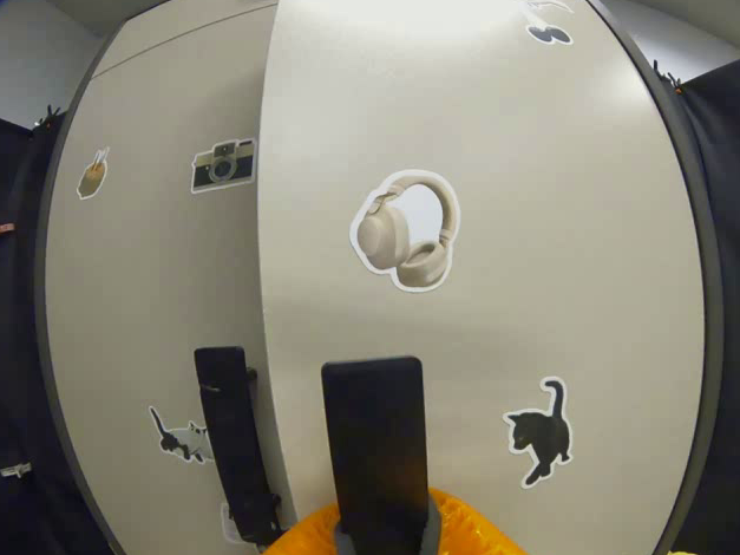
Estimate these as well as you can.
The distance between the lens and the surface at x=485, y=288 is 136 mm.
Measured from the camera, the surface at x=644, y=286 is 138 mm away.
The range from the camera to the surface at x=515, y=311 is 136 mm.
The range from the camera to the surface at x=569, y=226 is 139 mm.
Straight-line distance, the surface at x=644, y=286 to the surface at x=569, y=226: 56 mm.
